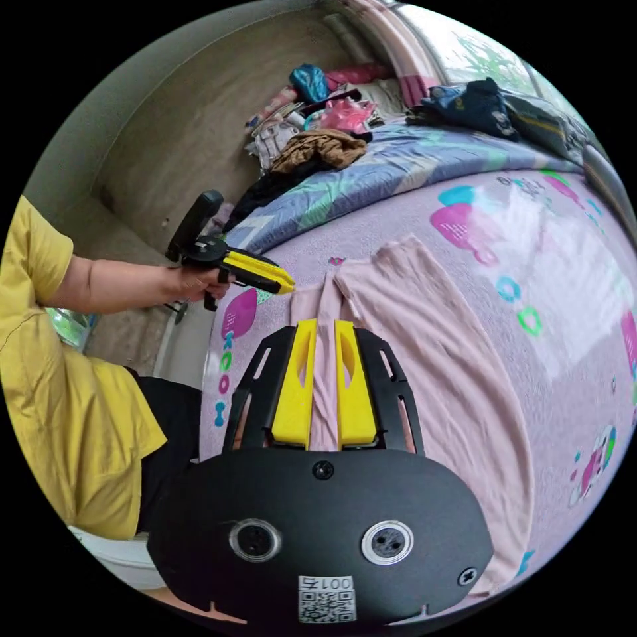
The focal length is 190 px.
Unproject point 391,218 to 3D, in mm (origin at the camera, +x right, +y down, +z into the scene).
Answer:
(152, -225, 341)

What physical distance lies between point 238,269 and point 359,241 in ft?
0.802

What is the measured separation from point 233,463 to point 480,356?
238 mm

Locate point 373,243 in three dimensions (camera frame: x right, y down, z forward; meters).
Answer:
(0.101, -0.155, 0.329)

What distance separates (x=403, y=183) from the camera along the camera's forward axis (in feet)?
1.112

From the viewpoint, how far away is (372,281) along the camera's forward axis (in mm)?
285

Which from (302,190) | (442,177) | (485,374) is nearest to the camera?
(485,374)

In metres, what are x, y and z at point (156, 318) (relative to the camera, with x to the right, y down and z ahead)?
(-2.402, -0.105, 2.113)

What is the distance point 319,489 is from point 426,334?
0.688ft

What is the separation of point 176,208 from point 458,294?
2.760 meters

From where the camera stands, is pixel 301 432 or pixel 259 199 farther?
pixel 259 199

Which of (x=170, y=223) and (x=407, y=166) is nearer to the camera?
(x=407, y=166)

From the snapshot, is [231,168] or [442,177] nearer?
[442,177]

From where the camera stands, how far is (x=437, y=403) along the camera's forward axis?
0.166 m

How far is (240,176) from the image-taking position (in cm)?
155.0

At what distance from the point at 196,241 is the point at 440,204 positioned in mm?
460

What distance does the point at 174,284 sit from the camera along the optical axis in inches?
8.53

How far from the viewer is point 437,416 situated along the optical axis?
0.528ft

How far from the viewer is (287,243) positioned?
0.464 m

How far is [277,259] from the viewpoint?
0.450 meters

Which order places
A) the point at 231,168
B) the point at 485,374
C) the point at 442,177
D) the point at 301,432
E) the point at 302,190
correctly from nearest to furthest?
the point at 301,432 → the point at 485,374 → the point at 442,177 → the point at 302,190 → the point at 231,168

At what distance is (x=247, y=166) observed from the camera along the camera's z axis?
4.852 feet

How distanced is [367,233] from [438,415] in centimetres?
34.4
